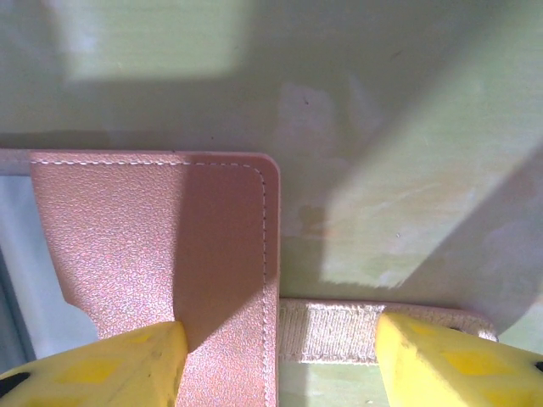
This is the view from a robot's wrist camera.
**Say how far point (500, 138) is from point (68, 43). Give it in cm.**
Estimated: 10 centimeters.

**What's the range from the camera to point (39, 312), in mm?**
Estimated at 93 millimeters.

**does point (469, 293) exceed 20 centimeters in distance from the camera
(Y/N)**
N.

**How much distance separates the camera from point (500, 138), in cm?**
Approximately 7 centimeters.

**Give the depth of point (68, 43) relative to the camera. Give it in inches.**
Maybe 3 inches.

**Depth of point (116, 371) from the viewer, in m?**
Maybe 0.06 meters.

